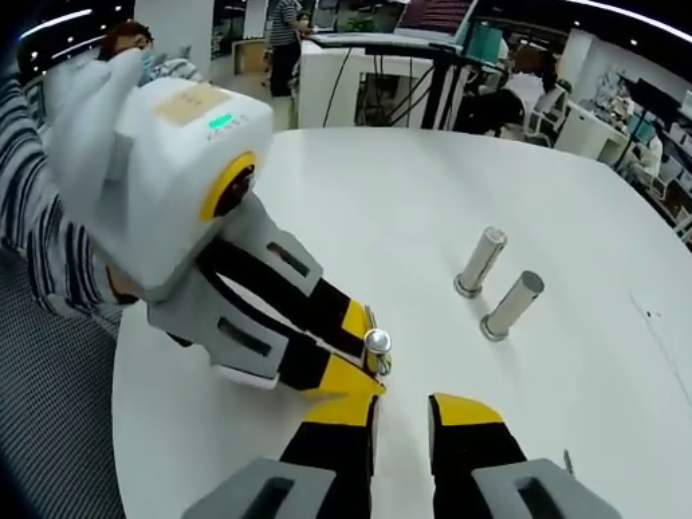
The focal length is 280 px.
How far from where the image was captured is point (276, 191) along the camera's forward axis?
0.324m

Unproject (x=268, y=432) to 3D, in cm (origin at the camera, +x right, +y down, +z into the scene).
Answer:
(-5.2, 10.6, 15.0)

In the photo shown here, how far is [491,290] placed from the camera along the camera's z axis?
0.234 metres

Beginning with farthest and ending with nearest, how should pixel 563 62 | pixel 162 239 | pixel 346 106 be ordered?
pixel 563 62 > pixel 346 106 > pixel 162 239

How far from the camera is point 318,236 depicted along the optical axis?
0.272m

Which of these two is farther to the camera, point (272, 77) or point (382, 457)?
point (272, 77)

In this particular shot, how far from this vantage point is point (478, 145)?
47.8cm

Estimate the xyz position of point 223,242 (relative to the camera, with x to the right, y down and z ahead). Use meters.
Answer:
(-0.060, -0.009, 0.129)

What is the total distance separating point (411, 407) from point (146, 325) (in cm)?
22.0

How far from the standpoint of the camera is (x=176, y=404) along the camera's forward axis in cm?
15.4

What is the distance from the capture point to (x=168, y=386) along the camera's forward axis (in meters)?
0.162

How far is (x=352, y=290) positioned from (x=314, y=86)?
1823mm

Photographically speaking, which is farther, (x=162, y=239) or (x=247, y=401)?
(x=247, y=401)

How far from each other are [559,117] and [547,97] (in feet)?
2.252

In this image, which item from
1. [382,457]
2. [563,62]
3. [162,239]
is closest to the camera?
[162,239]

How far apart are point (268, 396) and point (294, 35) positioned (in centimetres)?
339.4

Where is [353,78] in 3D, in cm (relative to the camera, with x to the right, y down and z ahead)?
(0.7, -118.3, 159.0)

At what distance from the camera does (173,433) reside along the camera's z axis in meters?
0.139

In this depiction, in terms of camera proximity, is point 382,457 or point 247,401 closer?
point 382,457

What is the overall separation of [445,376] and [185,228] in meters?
0.181

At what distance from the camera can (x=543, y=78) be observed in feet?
5.398

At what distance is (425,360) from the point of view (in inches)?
7.40

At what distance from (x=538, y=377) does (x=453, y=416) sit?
0.511ft
